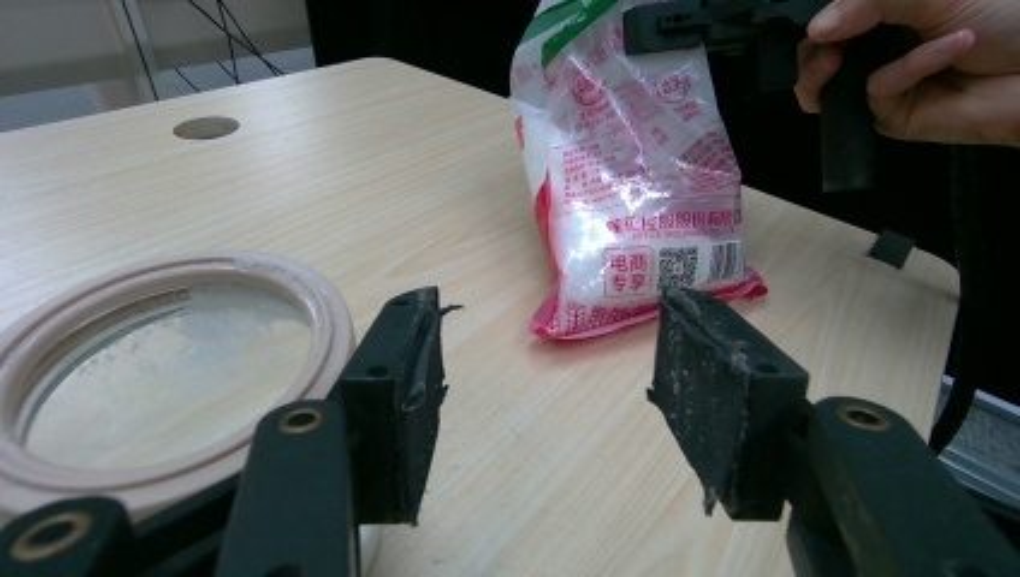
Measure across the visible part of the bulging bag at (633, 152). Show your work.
Physical size ≈ 11.0 cm
Endpoints: (527, 177), (724, 132)
Apparent size = √((724 - 527)² + (177 - 132)²) = 202 px
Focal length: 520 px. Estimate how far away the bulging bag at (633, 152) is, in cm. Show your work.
Depth = focal length · physical size / apparent size = 520 · 11.0 / 202 = 28.3 cm
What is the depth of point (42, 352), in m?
0.115
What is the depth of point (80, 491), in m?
0.090
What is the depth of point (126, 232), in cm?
30.3
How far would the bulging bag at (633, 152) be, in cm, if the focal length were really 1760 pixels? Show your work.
Depth = focal length · physical size / apparent size = 1760 · 11.0 / 202 = 95.8 cm
